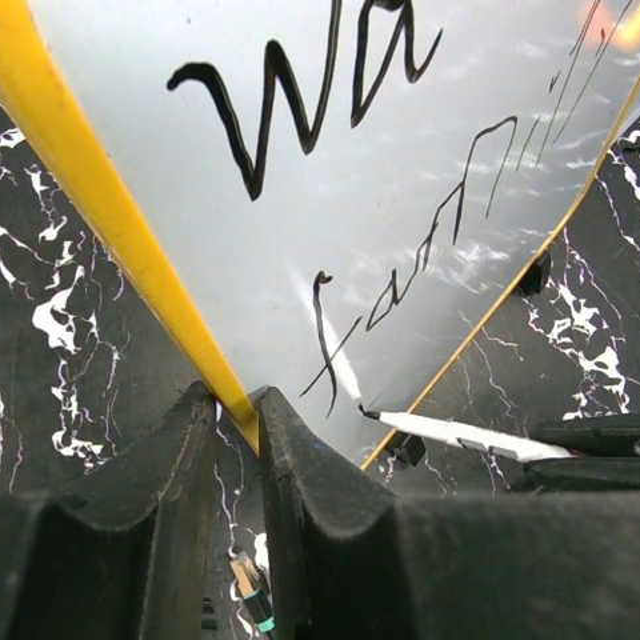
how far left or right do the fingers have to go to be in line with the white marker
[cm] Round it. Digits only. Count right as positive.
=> 11
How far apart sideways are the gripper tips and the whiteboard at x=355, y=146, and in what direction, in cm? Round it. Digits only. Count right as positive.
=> 2
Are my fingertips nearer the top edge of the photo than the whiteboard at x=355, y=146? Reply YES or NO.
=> NO.
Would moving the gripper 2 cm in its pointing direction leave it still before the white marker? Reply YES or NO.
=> YES.
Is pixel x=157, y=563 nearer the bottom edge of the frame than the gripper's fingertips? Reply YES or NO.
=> YES.
